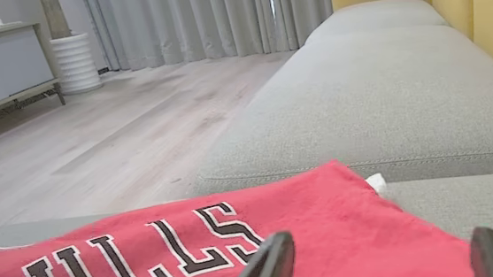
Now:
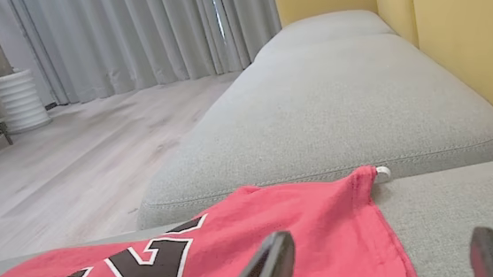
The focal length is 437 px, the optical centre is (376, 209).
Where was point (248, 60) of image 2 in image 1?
[296, 42]
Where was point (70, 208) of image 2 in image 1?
[116, 172]
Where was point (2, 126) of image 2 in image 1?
[56, 86]
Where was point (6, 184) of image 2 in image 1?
[57, 143]
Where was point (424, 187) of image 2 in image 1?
[490, 188]
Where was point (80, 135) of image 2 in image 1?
[129, 102]
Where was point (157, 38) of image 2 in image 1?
[210, 12]
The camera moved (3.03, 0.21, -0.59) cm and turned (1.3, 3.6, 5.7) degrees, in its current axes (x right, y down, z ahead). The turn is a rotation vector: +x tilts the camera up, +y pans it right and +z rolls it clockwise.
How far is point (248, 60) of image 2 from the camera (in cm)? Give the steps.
Match in image 1: (296, 42)
Lens distortion: small
With the camera's turn undone = (296, 42) rotated by (-1.3, -3.6, -5.7) degrees = (252, 61)
Parallax in x = 252 − 248 = 4 px, too small to triangulate
Depth ≈ 343.7 cm
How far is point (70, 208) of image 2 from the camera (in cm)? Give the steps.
Match in image 1: (116, 172)
Lens distortion: small
With the camera's turn undone = (116, 172) rotated by (-1.3, -3.6, -5.7) degrees = (76, 209)
Parallax in x = 76 − 70 = 6 px, too small to triangulate
Depth ≈ 150.3 cm
